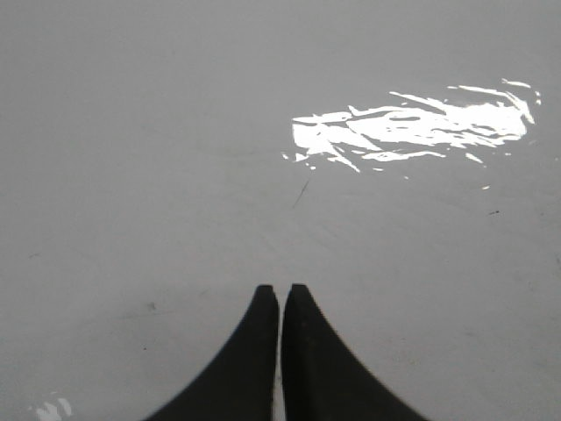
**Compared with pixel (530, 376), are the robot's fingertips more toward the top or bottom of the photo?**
top

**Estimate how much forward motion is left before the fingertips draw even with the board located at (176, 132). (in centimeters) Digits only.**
12.3

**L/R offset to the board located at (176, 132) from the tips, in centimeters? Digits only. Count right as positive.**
-5.2

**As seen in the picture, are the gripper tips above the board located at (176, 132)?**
no

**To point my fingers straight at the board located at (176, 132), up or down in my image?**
up

